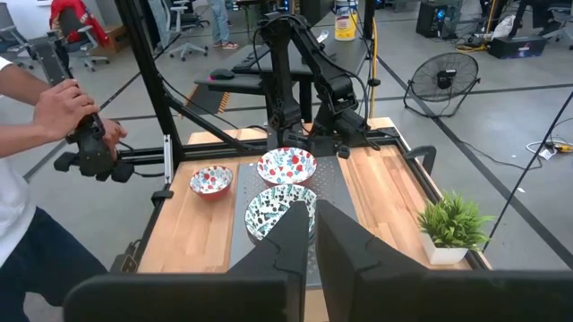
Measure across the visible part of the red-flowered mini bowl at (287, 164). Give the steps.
Real size: about 12.0 cm
Edge pixels: (257, 167), (316, 164)
Size in pixels = sqrt((316 - 257)^2 + (167 - 164)^2) = 59 px
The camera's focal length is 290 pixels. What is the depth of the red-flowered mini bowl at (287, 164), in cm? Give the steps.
Distance = focal length * real size / size in pixels = 290 * 12.0 / 59 = 59.0 cm
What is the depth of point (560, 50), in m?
3.909
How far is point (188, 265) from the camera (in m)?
0.650
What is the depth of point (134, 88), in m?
3.746
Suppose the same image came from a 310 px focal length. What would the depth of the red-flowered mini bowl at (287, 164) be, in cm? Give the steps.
Distance = focal length * real size / size in pixels = 310 * 12.0 / 59 = 63.1 cm
